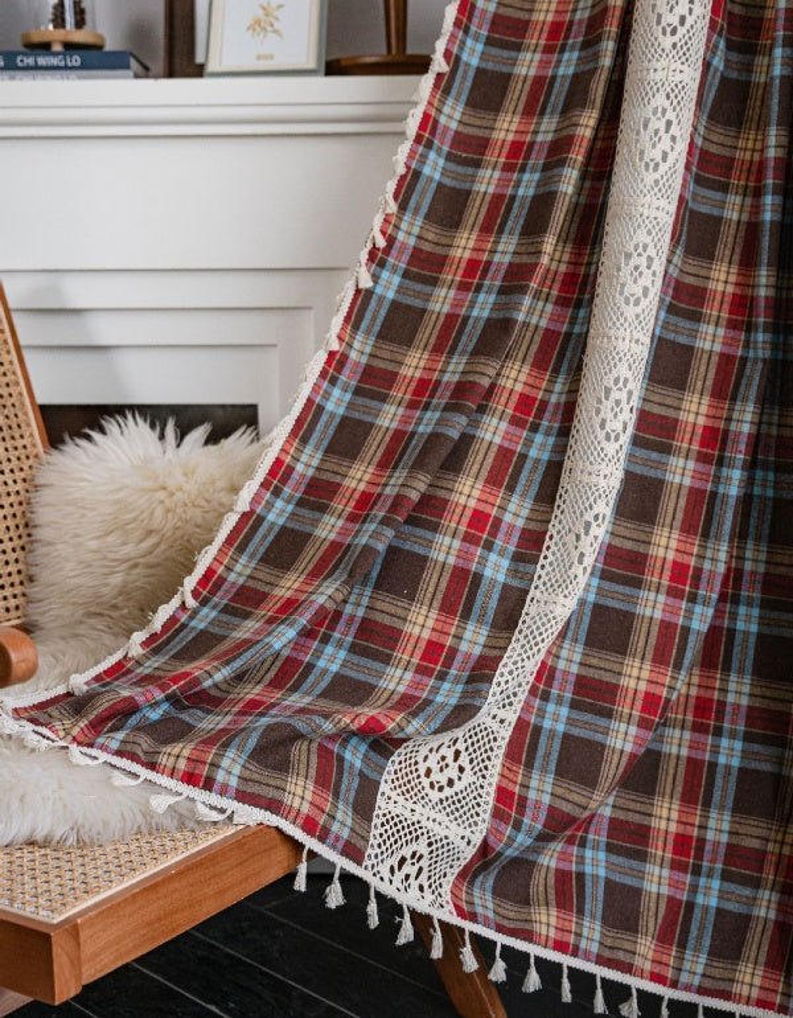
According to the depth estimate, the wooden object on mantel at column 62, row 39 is 2.43 metres from the camera.
